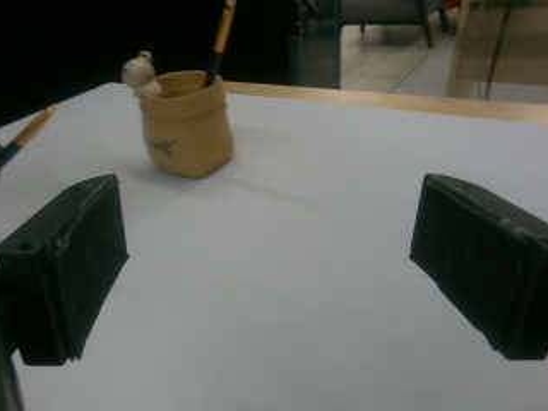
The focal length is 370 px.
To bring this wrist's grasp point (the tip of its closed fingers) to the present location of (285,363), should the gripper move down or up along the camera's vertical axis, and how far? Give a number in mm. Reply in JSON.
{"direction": "down", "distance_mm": 71}

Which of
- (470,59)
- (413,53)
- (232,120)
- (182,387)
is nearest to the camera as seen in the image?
(182,387)

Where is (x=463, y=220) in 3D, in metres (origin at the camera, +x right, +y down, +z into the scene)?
(0.044, 0.003, 0.091)

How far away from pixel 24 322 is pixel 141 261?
19.3 centimetres

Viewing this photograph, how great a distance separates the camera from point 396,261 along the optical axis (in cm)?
23.2

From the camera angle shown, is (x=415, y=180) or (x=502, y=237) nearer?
(x=502, y=237)

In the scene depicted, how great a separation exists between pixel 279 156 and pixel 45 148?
294 millimetres

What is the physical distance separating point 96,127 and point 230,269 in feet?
1.116

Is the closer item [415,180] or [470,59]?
[415,180]

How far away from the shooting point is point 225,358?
187mm

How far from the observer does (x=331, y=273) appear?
0.751 feet

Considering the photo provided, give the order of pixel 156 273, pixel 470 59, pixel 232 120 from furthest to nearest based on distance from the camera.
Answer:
pixel 470 59 → pixel 232 120 → pixel 156 273

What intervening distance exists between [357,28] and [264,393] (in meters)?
4.248

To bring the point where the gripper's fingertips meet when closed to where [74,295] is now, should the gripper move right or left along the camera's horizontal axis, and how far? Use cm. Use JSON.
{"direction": "left", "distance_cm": 3.9}

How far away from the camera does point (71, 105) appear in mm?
558

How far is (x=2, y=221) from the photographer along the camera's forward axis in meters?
0.307

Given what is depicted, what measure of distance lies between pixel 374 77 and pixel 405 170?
2532 mm

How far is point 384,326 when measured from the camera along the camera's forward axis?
19.6 centimetres

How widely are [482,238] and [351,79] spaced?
274.4cm

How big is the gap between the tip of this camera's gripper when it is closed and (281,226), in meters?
0.158

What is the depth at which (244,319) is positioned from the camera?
8.11 inches

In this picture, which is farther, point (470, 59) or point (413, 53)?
point (413, 53)

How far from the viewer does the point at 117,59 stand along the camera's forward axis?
4.336ft

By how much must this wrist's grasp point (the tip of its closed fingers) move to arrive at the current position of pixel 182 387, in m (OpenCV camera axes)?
(-0.043, 0.081, 0.063)

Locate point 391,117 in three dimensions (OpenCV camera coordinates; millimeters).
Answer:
(123, -93, 405)

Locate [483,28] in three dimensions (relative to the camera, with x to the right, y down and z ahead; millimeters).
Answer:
(711, -606, 1325)

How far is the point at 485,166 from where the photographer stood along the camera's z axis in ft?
1.011
